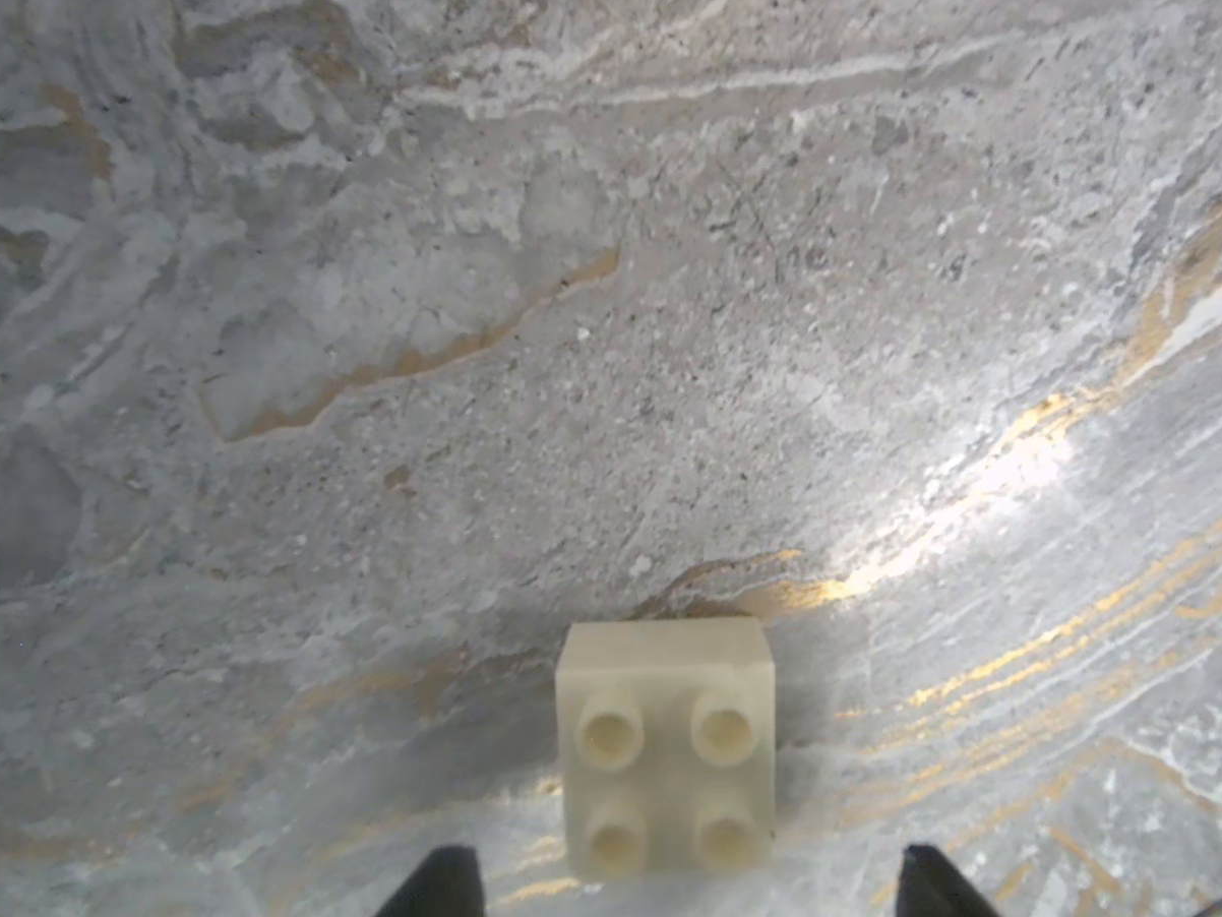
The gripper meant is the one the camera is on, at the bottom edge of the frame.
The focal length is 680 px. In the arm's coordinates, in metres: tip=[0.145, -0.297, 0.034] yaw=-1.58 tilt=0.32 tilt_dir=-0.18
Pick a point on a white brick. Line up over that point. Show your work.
White brick: at (668, 747)
Spot straight below the gripper: (687, 846)
Offset right in the image ≈ -0.002 m
Offset up in the image ≈ 0.015 m
Image right, in the arm's axes = (cos(yaw), sin(yaw)) = (cos(-1.58), sin(-1.58)) = (-0.009, -1.000)
Image up, in the arm's axes = (-sin(yaw), cos(yaw)) = (1.000, -0.009)
Move = offset right × image right + offset up × image up = -0.002 × (-0.009, -1.000) + 0.015 × (1.000, -0.009) = (0.015, 0.002) m
Goal = tip + move = (0.145, -0.297) + (0.015, 0.002) = (0.160, -0.295) m
Length of the move = √(0.015² + 0.002²) = 0.015 m
Lined up to begin with (within 0.02 m)? 0.015 < 0.02, so yes
